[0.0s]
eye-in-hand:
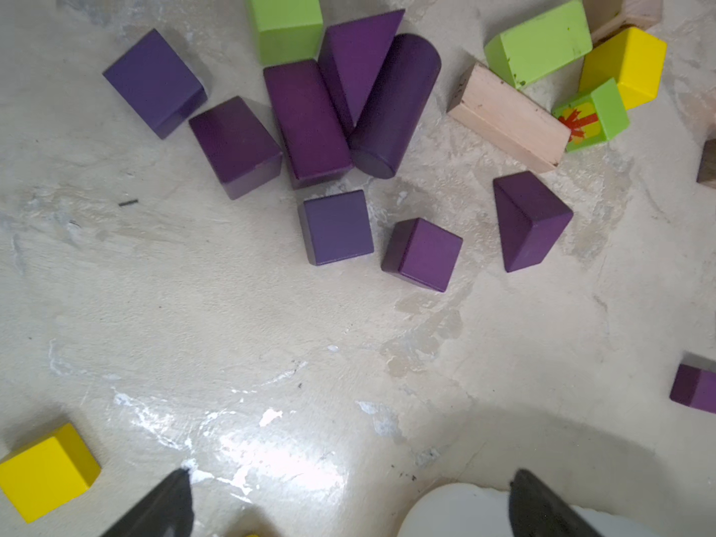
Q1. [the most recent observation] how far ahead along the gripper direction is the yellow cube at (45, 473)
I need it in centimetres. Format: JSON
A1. {"result_cm": 4.3}

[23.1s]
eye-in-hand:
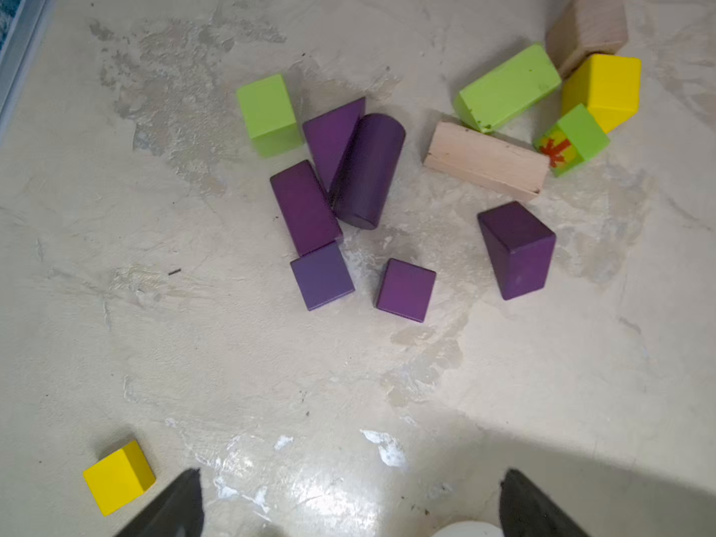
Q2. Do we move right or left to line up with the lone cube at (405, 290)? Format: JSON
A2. {"result": "right"}

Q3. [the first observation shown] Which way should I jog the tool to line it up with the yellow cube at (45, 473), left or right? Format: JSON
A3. {"result": "left"}

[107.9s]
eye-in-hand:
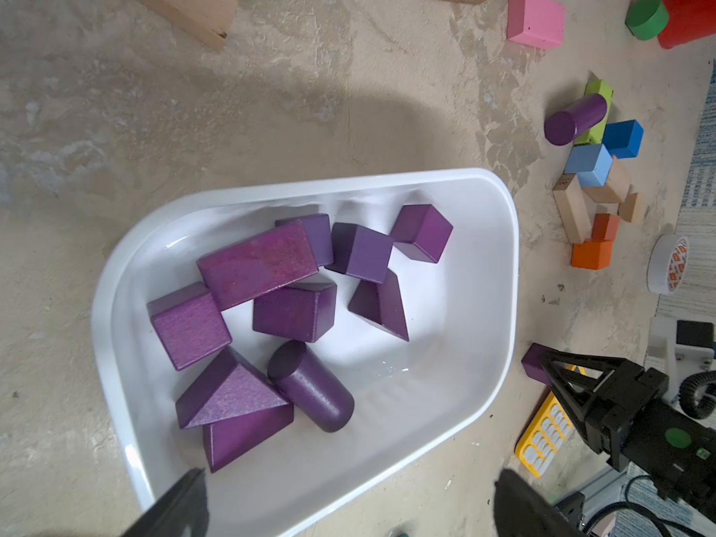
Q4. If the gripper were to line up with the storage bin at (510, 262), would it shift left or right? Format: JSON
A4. {"result": "right"}

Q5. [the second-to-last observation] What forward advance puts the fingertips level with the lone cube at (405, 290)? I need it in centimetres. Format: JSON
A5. {"result_cm": 11.4}

